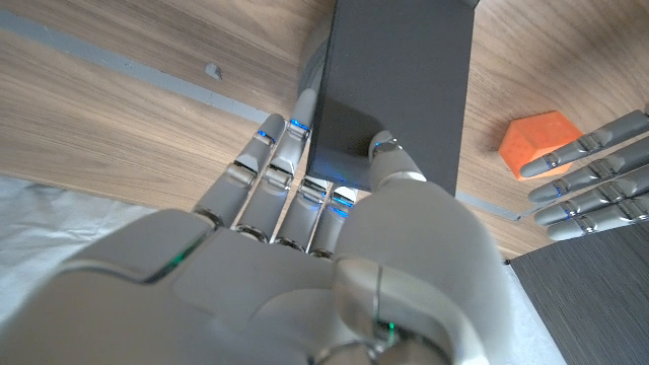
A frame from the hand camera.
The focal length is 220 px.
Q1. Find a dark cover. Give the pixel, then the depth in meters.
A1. x=400, y=70, 0.15 metres

